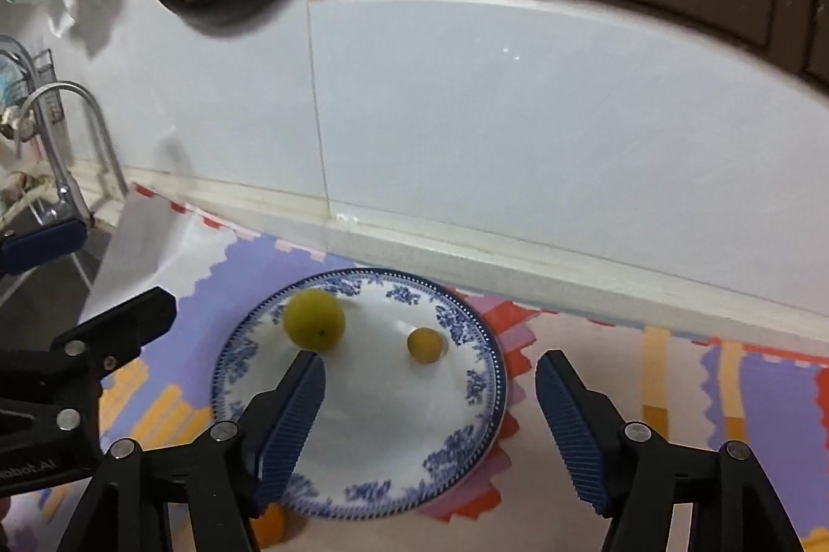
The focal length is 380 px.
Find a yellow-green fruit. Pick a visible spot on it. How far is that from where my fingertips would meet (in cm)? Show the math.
Where the fingertips would meet: at (433, 357), depth ≈ 12.9 cm
Yellow-green fruit: at (313, 319), depth ≈ 26.3 cm
Ahead = object depth − fingertip depth = 26.3 − 12.9 = 13.4 cm
Right of the fingertips ≈ -8.6 cm
Down from the fingertips ≈ 1.2 cm
Straight-line distance = √(ahead² + right² + down²) = √(13.4² + (-8.6)² + 1.2²) = 16.0 cm
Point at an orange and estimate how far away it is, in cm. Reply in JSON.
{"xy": [269, 527], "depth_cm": 15.4}
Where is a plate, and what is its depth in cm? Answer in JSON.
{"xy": [399, 430], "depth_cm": 23.5}
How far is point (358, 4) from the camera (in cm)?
22.6
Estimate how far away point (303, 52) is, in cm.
26.1
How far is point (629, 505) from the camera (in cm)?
5.0
